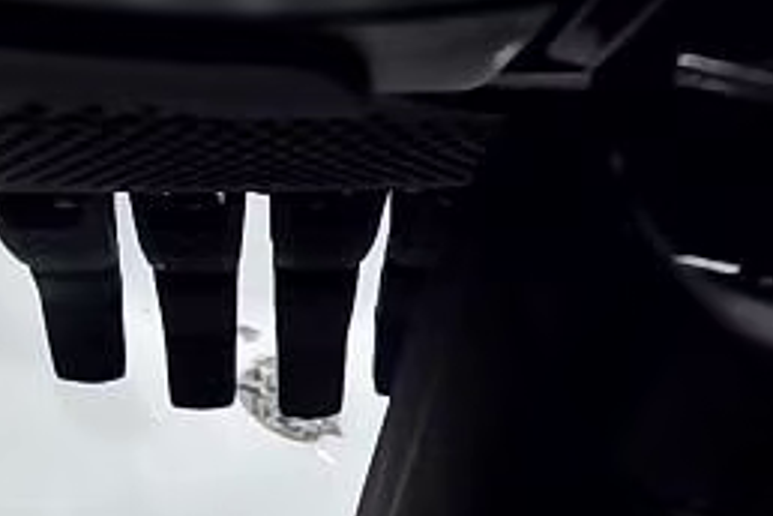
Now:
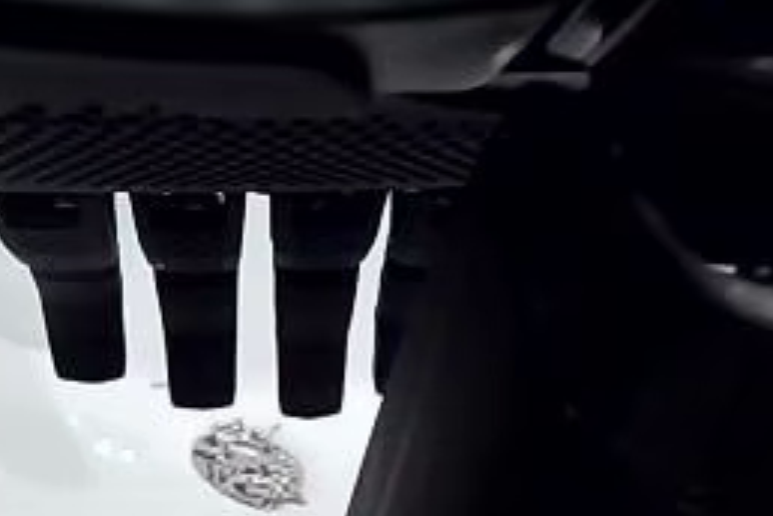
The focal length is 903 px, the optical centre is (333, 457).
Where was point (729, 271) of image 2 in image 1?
on the gripper
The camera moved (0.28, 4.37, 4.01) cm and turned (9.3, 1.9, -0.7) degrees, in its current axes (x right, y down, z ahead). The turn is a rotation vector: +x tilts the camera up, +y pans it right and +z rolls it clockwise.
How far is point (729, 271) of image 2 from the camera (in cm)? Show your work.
In image 1: it moves with the camera, so can't triangulate
Depth by eye ~ 5.1 cm
